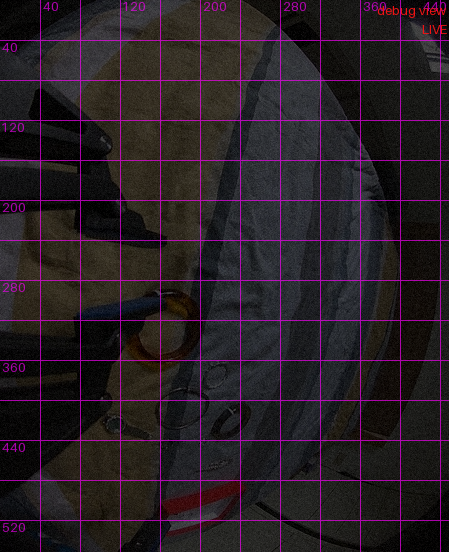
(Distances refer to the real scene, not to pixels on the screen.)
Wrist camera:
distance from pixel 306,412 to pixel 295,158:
67.8 cm
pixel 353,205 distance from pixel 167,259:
60.0 cm
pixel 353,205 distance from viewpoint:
52.2 cm
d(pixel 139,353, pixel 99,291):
7.1 cm
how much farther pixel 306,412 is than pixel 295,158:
21.5 cm
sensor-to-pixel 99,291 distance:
15.2 cm
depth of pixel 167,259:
18.9 cm
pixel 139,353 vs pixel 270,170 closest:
pixel 139,353
